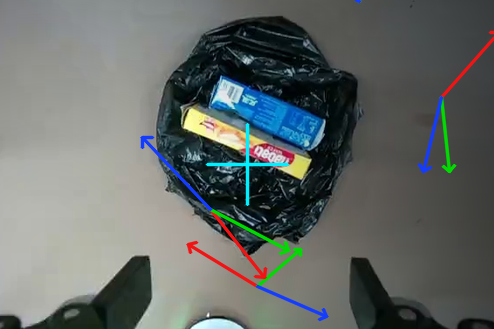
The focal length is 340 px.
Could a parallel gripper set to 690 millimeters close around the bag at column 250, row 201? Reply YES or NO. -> YES
